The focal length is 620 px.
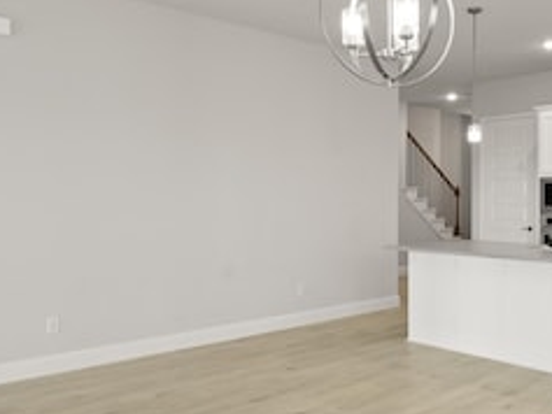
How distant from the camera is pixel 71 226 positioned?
541 cm

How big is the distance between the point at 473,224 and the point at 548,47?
2.82m

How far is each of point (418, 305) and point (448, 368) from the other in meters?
0.95

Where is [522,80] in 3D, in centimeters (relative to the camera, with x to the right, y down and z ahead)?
(353, -180, 830)

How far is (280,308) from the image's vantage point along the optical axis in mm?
6656

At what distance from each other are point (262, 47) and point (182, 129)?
1.28 meters

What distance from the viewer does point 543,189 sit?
7.36 meters

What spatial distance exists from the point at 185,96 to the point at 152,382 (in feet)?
8.52

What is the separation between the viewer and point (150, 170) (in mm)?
5798

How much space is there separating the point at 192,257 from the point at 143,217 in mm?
605

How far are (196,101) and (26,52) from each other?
1481mm

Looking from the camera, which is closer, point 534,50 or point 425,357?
point 425,357

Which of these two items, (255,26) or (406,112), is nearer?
(255,26)

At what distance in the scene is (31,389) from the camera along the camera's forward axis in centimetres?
489

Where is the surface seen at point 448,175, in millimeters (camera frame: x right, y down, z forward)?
(3546, -632, 12090)

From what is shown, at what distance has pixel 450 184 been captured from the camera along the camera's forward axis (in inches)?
462

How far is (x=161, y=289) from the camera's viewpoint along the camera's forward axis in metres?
5.86

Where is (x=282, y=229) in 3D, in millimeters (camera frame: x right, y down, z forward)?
(136, 235, 6685)

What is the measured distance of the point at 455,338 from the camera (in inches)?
212

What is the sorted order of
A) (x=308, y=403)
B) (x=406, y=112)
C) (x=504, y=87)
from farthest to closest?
(x=406, y=112)
(x=504, y=87)
(x=308, y=403)

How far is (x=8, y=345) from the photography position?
5.14 m

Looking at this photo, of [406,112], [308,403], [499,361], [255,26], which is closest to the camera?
[308,403]

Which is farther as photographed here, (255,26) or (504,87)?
(504,87)
